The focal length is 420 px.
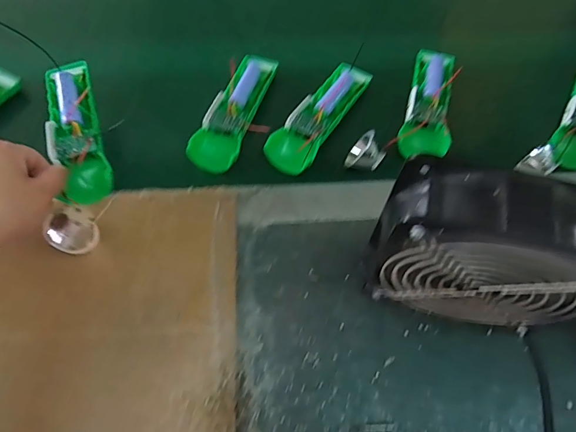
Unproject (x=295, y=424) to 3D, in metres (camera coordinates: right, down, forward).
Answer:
(0.006, 0.160, 0.324)

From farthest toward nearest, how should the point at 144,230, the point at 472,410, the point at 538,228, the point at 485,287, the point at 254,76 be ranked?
the point at 254,76 → the point at 144,230 → the point at 472,410 → the point at 485,287 → the point at 538,228

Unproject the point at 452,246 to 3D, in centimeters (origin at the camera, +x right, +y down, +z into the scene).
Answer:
(9.9, 1.9, 25.3)

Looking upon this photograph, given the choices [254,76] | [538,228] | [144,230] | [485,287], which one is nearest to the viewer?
[538,228]

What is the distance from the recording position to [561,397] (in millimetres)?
328

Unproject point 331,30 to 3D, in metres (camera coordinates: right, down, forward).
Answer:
(0.063, -0.269, 0.608)

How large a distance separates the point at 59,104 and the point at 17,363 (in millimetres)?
229

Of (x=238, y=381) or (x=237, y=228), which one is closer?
(x=238, y=381)

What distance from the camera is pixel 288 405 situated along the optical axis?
33.0 cm

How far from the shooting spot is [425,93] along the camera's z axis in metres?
0.44

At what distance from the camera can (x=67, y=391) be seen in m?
0.33

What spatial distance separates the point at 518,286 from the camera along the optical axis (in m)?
0.28

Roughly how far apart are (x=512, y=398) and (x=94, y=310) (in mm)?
344

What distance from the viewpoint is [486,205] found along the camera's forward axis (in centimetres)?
24.9

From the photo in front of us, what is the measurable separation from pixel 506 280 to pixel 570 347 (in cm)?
12.4

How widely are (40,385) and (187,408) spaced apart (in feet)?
0.39

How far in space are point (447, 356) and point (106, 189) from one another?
12.75 inches

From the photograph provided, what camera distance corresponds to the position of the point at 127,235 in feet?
1.25

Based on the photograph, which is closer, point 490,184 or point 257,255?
point 490,184

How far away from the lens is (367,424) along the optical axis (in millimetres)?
324

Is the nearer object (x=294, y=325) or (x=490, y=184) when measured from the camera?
(x=490, y=184)

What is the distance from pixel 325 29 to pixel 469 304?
458 mm

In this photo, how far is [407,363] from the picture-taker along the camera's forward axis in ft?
1.12
